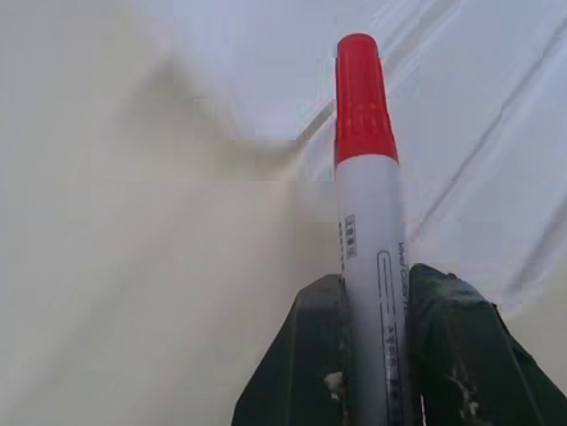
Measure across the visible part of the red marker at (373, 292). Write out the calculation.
Physical size ~ 1.1 cm
Endpoints: (346, 294), (406, 291)
Size in pixels = sqrt((406 - 346)**2 + (294 - 291)**2) = 60 px
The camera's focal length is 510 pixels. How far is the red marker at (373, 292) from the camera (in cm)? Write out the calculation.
Depth = focal length * physical size / size in pixels = 510 * 1.1 / 60 = 9.3 cm
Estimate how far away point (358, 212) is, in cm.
9.9
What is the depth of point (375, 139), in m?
0.107
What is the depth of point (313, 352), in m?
0.070
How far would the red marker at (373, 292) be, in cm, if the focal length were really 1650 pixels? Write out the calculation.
Depth = focal length * physical size / size in pixels = 1650 * 1.1 / 60 = 30.3 cm
